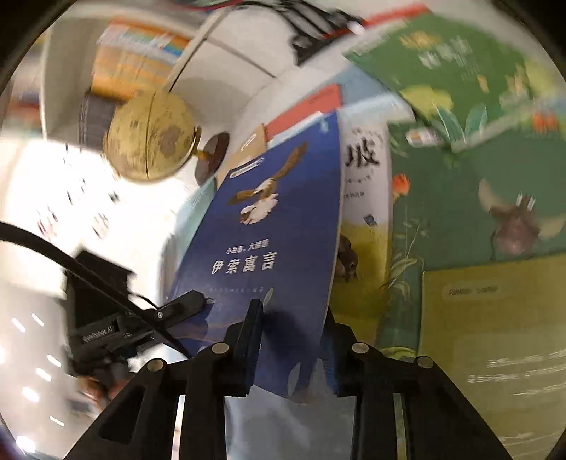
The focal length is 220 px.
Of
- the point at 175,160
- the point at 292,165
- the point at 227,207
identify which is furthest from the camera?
the point at 175,160

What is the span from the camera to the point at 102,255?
3.681 feet

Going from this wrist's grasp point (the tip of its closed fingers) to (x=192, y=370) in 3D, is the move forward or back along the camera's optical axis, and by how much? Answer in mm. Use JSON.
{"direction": "back", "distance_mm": 68}

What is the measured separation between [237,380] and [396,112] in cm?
19.8

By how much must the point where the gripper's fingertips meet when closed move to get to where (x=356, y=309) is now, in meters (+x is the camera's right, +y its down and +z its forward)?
(0.047, 0.003, 0.005)

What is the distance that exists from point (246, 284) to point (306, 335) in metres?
0.058

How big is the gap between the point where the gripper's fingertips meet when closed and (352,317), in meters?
0.046

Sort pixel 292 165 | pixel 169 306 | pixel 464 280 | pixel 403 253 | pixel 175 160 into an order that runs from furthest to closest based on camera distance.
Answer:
pixel 175 160
pixel 292 165
pixel 169 306
pixel 403 253
pixel 464 280

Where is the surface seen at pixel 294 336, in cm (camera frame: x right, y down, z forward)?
(0.6, 4.3, 10.2)

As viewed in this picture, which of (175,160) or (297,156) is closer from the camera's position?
(297,156)

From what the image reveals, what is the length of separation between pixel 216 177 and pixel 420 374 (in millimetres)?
394

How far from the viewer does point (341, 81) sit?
185 millimetres

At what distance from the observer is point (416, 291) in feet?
0.353

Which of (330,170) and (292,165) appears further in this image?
(292,165)

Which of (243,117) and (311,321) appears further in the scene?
(243,117)

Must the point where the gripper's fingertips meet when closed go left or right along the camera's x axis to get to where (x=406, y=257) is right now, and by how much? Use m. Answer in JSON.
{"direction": "right", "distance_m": 0.073}

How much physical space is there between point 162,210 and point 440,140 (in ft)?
3.019

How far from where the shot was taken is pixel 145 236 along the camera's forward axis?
1.362 m

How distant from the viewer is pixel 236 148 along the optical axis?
1.167ft

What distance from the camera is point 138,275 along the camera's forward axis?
129.4 centimetres

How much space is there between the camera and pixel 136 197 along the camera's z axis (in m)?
1.331

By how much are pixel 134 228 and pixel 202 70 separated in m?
1.377

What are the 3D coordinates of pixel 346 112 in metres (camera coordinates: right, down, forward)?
(0.059, -0.127, 0.168)

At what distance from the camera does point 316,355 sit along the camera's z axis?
0.299 feet

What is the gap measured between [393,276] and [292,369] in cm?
8.0

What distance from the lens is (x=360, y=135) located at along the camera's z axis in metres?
0.154

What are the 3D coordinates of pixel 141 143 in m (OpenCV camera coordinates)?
(-0.235, -0.175, 0.274)
